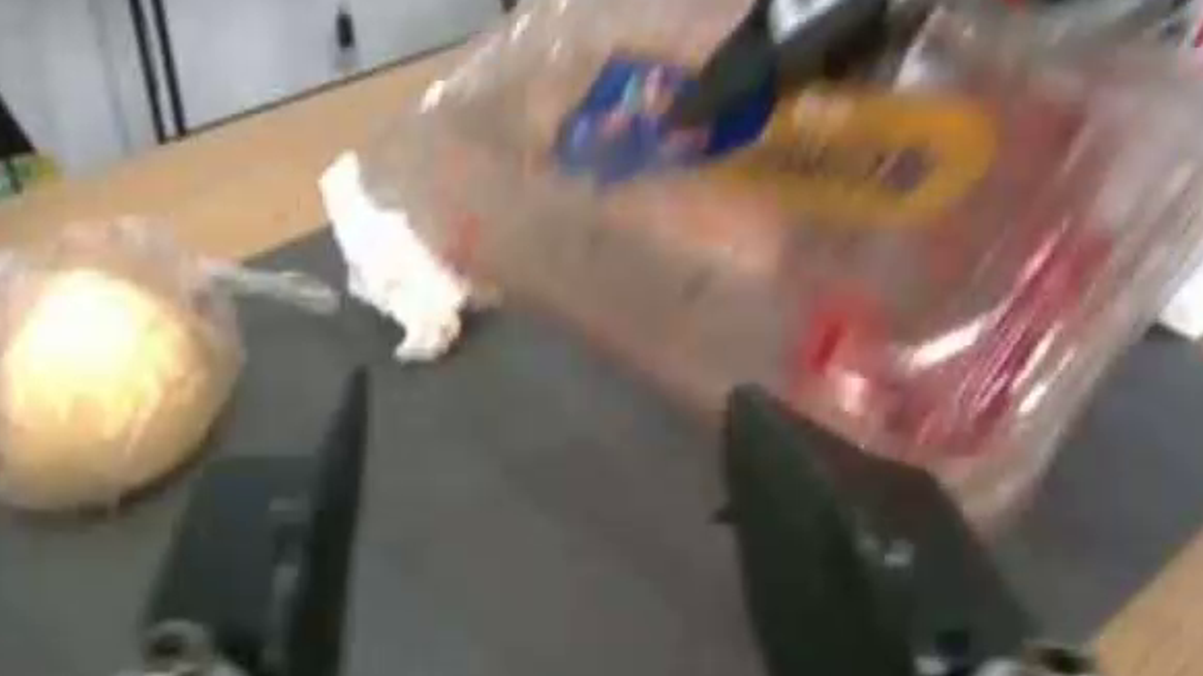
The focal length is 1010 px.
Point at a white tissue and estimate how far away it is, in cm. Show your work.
Location: (402, 278)
Endpoints: (324, 172), (450, 347)
Span in pixels = √((450 − 324)² + (347 − 172)²) = 216 px
True span ≈ 8.9 cm
Distance = focal length × true span ÷ span in pixels = 1010 × 8.9 ÷ 216 = 41.6 cm
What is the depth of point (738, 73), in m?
0.24
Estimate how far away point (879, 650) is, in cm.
9.0
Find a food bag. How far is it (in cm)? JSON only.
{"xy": [98, 329], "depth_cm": 33.9}
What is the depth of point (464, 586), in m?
0.30
